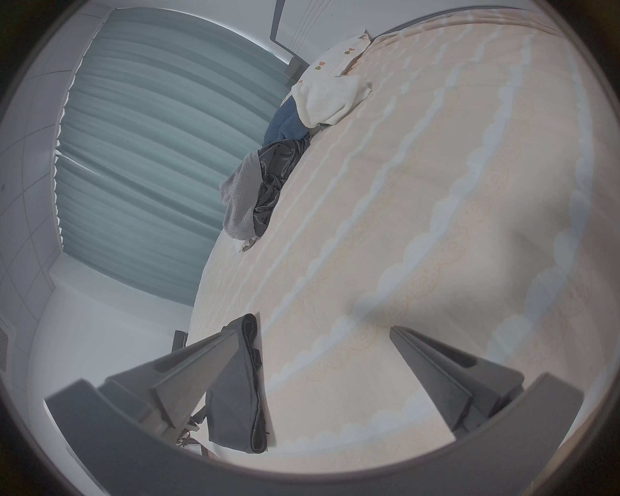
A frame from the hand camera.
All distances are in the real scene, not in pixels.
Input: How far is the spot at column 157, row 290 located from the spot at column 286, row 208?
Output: The direct distance between the spot at column 157, row 290 and the spot at column 286, row 208 works out to 2876 mm.
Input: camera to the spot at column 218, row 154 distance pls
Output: The spot at column 218, row 154 has a depth from the camera of 1254 mm.
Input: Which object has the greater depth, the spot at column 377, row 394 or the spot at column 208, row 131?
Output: Of the pair the spot at column 377, row 394 and the spot at column 208, row 131, the one farther out is the spot at column 208, row 131.
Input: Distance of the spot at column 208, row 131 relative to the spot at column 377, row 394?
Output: The straight-line distance between the spot at column 377, row 394 and the spot at column 208, row 131 is 1743 mm.
